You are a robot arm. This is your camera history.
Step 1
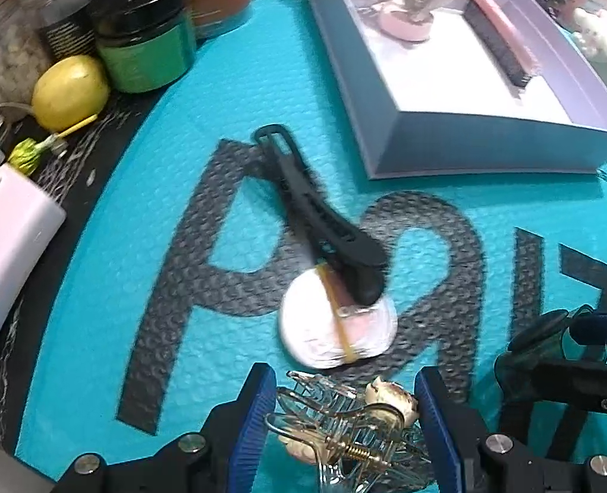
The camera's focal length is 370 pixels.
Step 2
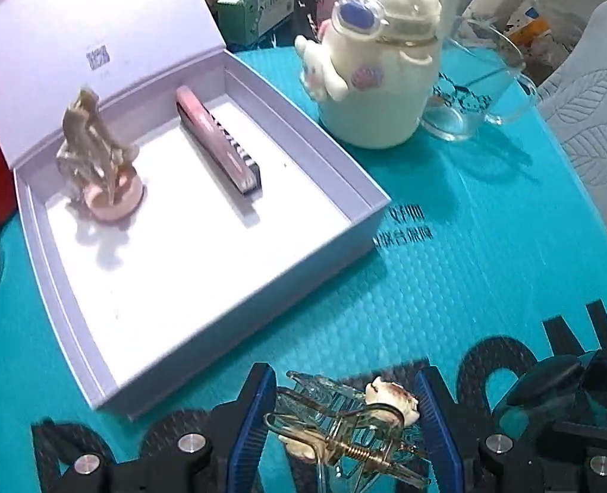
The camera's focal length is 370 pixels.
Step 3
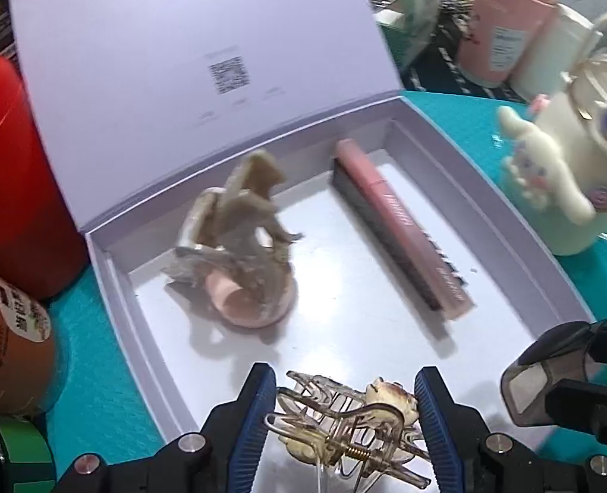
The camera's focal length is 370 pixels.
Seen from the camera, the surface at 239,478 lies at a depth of 7.3 centimetres.
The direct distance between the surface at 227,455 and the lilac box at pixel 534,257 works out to 20.0 centimetres.
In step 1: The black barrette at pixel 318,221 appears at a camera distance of 18.0 centimetres.
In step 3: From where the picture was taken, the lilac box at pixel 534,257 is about 18.9 centimetres away.
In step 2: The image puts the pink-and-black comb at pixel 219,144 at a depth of 26.7 centimetres.
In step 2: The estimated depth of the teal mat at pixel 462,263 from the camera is 27.3 centimetres.
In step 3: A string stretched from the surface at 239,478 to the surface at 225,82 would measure 19.1 centimetres.
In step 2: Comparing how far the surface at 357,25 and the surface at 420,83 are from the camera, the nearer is the surface at 357,25.
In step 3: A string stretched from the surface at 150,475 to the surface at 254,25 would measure 22.0 centimetres.
